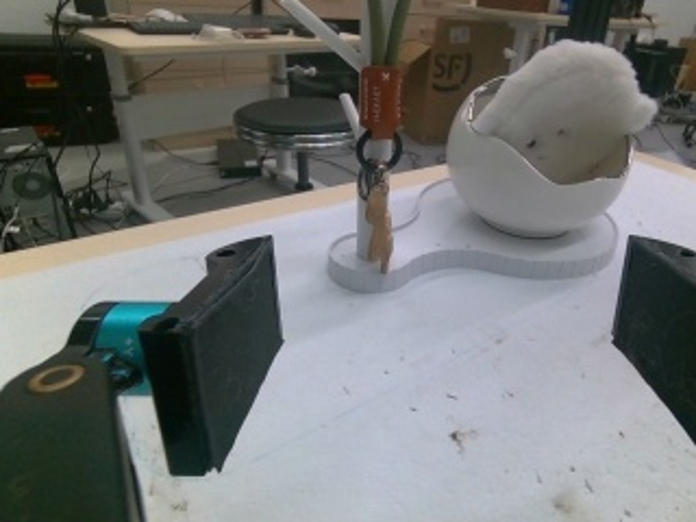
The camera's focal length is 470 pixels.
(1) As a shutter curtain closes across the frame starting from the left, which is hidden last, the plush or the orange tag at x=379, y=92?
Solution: the plush
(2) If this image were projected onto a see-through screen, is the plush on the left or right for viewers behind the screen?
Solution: left
